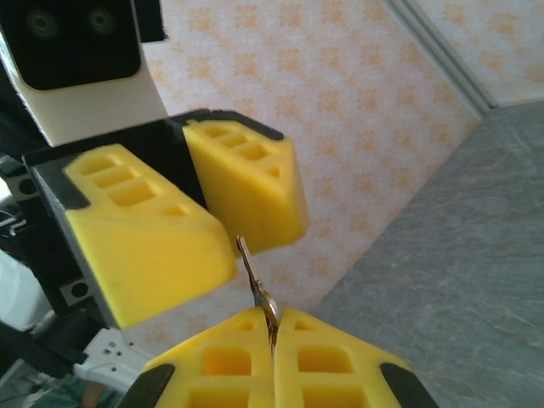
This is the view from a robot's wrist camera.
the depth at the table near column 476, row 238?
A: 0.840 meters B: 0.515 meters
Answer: B
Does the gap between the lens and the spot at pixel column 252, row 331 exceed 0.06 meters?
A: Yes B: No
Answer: A
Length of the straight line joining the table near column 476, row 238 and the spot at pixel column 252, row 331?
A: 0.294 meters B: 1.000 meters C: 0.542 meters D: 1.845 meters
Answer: C
